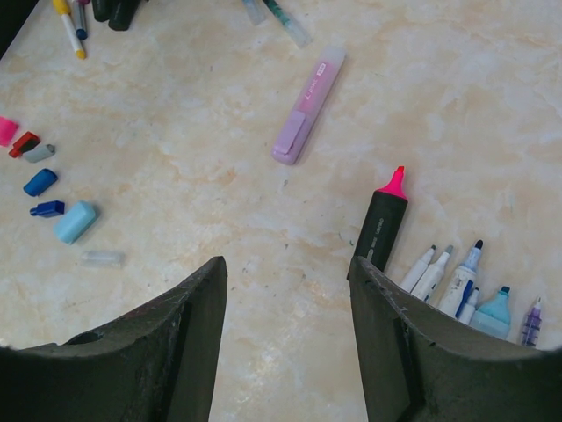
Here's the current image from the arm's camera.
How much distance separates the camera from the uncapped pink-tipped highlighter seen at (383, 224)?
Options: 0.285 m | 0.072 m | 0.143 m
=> 0.285 m
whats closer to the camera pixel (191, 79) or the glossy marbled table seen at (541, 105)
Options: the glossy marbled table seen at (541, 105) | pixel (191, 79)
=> the glossy marbled table seen at (541, 105)
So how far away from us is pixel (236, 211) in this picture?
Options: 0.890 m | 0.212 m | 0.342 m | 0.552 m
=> 0.342 m
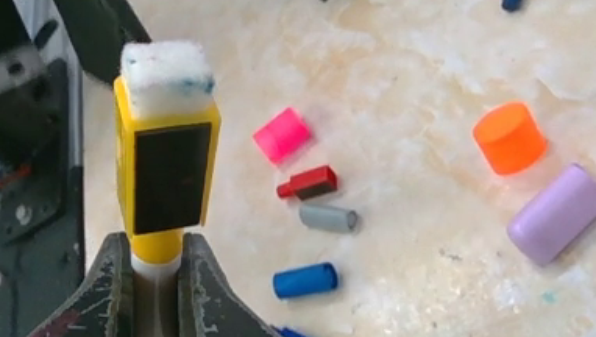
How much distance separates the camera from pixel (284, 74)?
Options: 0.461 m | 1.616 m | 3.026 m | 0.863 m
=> 0.461 m
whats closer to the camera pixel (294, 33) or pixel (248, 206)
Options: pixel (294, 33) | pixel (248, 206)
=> pixel (248, 206)
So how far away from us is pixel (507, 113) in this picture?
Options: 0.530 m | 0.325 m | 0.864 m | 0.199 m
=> 0.325 m
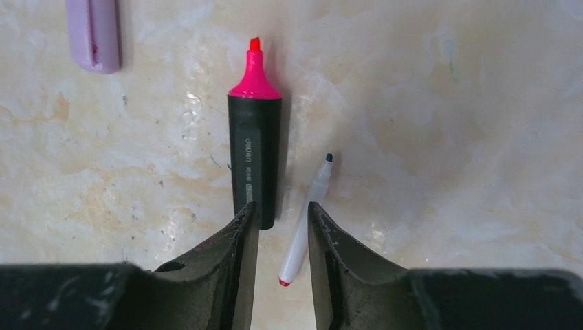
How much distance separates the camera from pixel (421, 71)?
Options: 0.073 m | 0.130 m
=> 0.130 m
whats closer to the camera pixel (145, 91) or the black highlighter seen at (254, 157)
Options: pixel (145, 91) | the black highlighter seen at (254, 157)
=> the black highlighter seen at (254, 157)
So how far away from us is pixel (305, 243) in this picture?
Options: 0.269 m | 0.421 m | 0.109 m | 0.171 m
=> 0.171 m
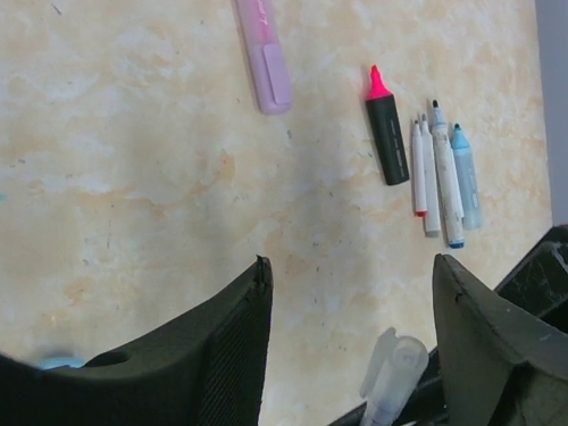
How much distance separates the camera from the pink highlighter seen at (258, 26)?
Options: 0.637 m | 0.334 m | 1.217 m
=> 0.334 m
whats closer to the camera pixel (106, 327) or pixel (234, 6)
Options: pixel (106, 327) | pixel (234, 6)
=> pixel (106, 327)
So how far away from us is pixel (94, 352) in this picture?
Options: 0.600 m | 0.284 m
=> 0.284 m
